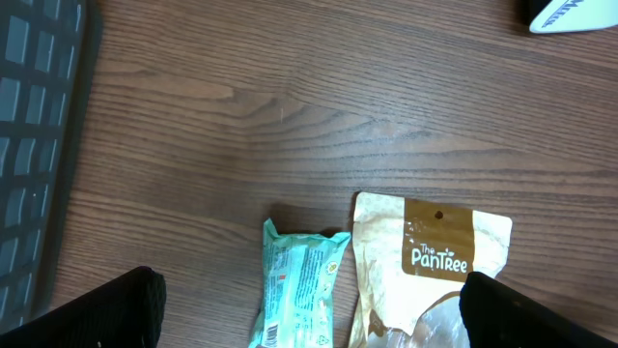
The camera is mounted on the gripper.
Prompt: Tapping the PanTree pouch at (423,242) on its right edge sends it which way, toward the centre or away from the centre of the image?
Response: Toward the centre.

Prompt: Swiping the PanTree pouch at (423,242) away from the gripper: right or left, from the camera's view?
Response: Right.

